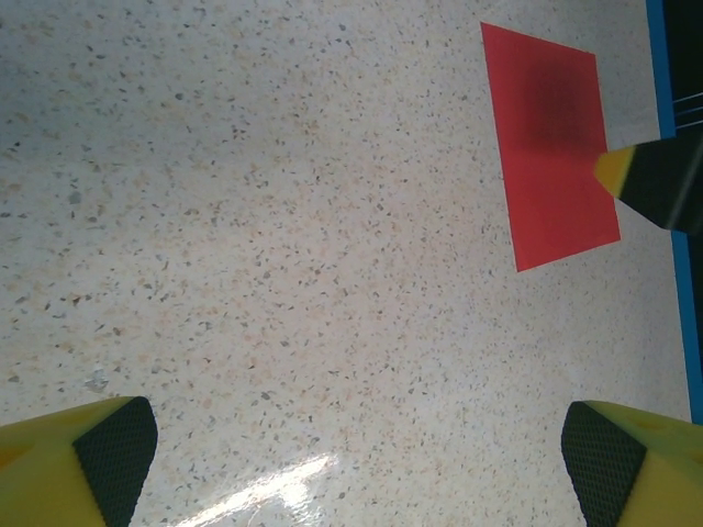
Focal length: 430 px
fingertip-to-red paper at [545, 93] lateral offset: 0.166 m right
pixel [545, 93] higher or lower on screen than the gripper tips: Higher
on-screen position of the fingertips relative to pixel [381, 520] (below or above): Above
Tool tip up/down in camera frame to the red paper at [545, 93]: Up
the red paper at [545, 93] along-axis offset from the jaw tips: 0.342 m
